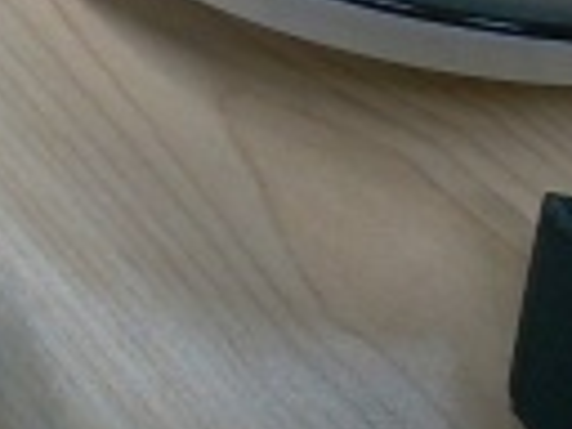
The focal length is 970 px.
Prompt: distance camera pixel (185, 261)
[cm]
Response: 11.2 centimeters

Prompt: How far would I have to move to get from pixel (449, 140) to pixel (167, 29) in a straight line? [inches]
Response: 1.5 inches

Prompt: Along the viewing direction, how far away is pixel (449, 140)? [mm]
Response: 126 millimeters

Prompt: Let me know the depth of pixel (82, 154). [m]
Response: 0.117 meters

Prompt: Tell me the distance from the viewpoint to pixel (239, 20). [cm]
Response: 13.1 centimeters

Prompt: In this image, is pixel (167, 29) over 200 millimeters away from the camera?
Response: Nope

